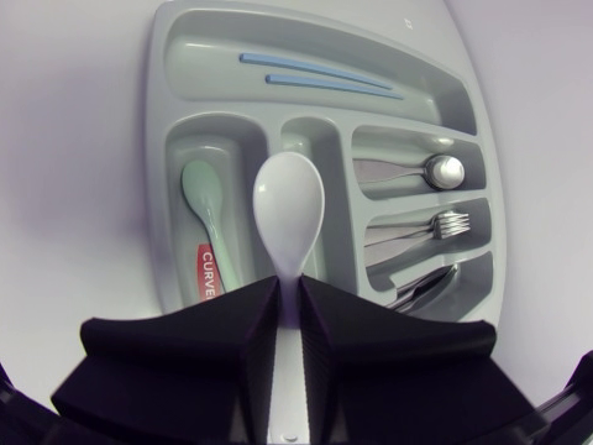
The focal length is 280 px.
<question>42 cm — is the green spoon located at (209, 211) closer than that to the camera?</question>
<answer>yes</answer>
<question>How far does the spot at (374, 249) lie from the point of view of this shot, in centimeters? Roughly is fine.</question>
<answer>The spot at (374, 249) sits about 24 cm away.</answer>
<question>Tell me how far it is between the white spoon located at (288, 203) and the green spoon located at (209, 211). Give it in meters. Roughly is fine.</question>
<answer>Approximately 0.08 m.</answer>
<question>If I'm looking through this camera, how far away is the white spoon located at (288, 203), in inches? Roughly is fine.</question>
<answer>That's 4 in.</answer>
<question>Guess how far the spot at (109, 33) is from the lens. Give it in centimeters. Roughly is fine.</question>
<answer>Close to 13 cm.</answer>
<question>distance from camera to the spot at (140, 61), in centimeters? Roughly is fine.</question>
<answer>Somewhere near 15 cm.</answer>
